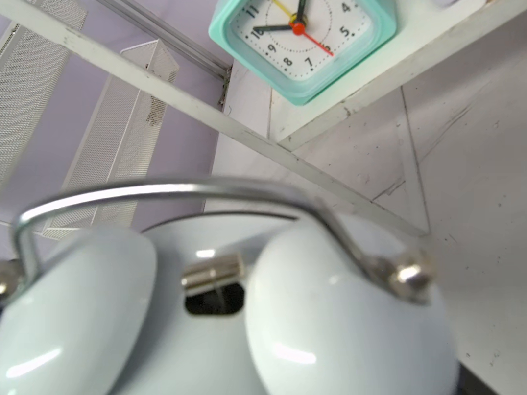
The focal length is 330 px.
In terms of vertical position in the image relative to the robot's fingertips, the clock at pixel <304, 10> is further up.
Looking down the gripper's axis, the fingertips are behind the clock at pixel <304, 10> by 9 cm.
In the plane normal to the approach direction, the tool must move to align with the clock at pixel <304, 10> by 2 cm to the right and 8 cm up.
